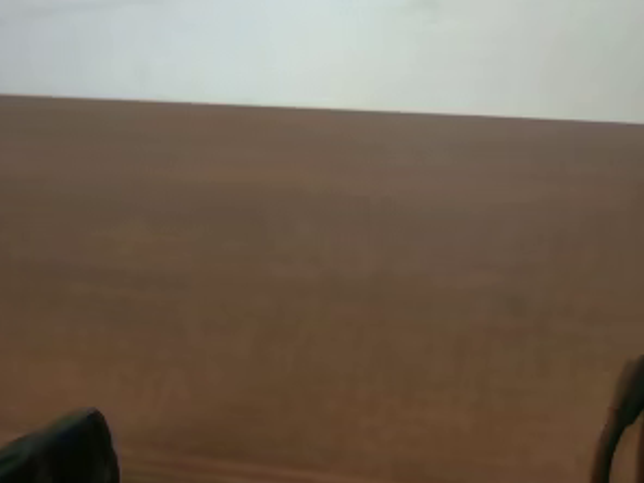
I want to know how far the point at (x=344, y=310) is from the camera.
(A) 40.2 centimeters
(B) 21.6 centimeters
A
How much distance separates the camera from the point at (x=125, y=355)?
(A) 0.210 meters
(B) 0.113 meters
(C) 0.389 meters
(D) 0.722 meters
C
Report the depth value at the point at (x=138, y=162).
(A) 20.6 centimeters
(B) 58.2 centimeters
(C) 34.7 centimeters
B
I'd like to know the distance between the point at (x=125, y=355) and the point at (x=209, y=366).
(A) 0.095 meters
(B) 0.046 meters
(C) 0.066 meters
B
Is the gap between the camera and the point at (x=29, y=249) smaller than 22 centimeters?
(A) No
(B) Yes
A
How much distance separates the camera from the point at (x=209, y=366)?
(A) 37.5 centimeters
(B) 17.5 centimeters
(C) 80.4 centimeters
A
